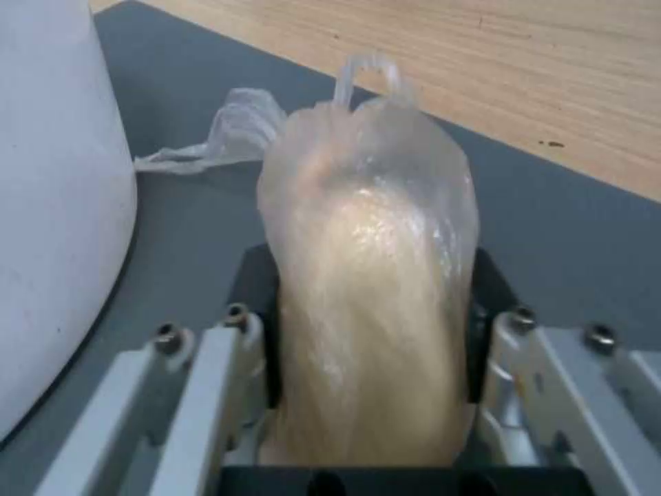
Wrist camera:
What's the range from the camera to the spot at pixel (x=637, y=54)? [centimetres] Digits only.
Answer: 20.5
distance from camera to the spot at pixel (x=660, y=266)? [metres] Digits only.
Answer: 0.126
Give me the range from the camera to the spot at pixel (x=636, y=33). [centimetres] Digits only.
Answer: 21.8
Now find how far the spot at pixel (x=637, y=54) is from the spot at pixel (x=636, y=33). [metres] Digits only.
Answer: 0.022
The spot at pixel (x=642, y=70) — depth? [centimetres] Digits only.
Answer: 19.5
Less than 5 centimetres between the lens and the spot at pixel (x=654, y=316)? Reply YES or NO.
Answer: NO.
